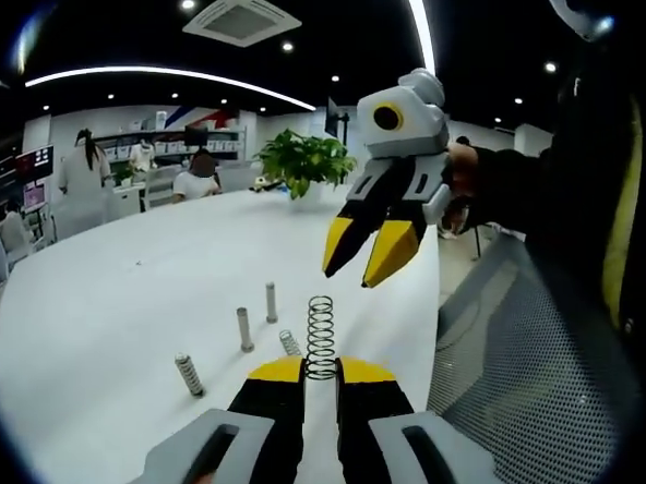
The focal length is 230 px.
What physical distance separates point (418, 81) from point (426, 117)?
41mm

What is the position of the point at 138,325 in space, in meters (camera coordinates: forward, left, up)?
(0.239, 0.271, -0.118)

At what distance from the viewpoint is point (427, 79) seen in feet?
0.503

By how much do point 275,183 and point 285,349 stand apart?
1337 mm

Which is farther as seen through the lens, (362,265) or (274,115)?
(274,115)

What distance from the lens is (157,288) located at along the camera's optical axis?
0.336 m

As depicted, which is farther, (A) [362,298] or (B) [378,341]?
(A) [362,298]

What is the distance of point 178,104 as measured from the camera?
13.713ft

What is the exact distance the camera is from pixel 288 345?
26.0 cm

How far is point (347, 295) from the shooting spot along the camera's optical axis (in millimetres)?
376

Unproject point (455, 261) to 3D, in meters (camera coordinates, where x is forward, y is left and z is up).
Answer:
(2.718, -1.771, -0.242)

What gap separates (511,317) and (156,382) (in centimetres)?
39.8

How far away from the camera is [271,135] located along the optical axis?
6.259 meters

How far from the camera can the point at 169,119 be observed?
415.4 cm

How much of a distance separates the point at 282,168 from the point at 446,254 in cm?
289.3

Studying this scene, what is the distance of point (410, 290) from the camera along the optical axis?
40.1cm

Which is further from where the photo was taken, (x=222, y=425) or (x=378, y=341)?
(x=378, y=341)
